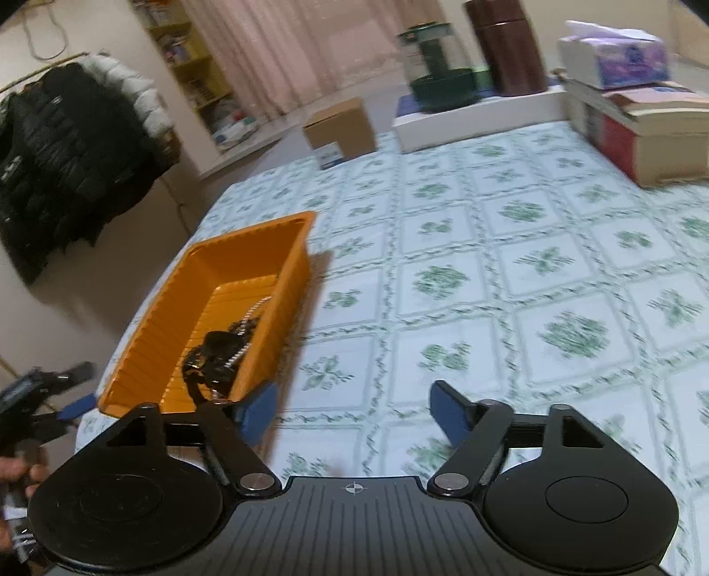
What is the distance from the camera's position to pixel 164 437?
0.217 feet

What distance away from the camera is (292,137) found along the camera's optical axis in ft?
3.435

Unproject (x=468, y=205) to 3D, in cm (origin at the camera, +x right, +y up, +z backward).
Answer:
(13.7, 12.0, -36.8)

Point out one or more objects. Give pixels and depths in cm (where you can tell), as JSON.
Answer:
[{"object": "brown cylindrical canister", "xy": [508, 47], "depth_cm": 39.1}, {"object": "silvery chain", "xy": [235, 359]}, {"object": "flat white box", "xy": [479, 115], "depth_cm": 47.6}, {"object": "dark green glass-sided container", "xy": [437, 75]}, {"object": "cardboard box", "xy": [341, 131], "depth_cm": 59.9}, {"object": "tissue box", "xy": [616, 56]}]

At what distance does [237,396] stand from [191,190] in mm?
1818

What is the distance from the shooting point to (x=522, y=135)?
1.435 feet

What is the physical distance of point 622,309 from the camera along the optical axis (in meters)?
0.195

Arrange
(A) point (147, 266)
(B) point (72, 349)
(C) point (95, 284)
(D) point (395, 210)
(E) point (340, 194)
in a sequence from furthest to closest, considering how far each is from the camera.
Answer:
(A) point (147, 266) → (C) point (95, 284) → (B) point (72, 349) → (E) point (340, 194) → (D) point (395, 210)

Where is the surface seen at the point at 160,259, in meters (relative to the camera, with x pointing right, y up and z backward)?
(-1.011, 0.244, -1.518)

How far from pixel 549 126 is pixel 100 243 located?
1680 millimetres

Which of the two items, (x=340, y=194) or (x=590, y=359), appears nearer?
(x=590, y=359)

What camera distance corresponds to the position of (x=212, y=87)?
1.918m

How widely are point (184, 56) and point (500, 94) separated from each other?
2.292m

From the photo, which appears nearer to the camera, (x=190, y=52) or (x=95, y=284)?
(x=95, y=284)

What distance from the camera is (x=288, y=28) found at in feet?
5.107

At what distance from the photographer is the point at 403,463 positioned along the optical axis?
201mm

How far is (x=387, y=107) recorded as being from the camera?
2.908 feet

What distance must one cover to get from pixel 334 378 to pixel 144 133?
1200 millimetres
